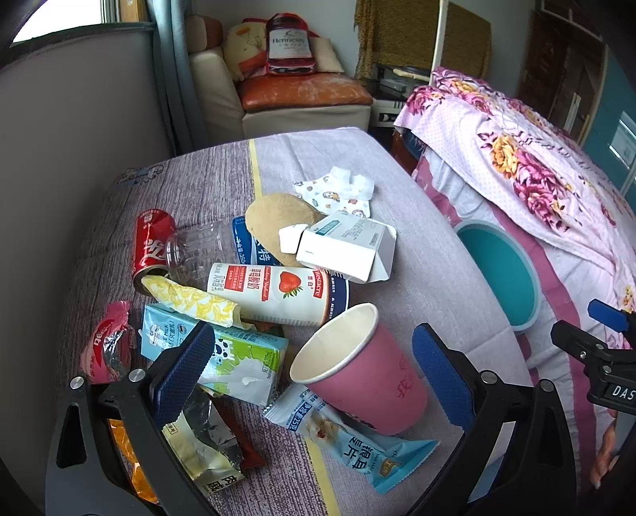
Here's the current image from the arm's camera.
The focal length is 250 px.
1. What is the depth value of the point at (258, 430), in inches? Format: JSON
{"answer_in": 6.5}
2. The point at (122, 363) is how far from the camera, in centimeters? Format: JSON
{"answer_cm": 16.3}
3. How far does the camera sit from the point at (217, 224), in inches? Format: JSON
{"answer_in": 8.7}
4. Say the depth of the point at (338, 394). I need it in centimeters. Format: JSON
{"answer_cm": 12.6}
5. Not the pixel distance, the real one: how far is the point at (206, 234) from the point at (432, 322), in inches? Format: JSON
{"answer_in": 9.5}
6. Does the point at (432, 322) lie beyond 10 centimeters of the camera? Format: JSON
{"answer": true}
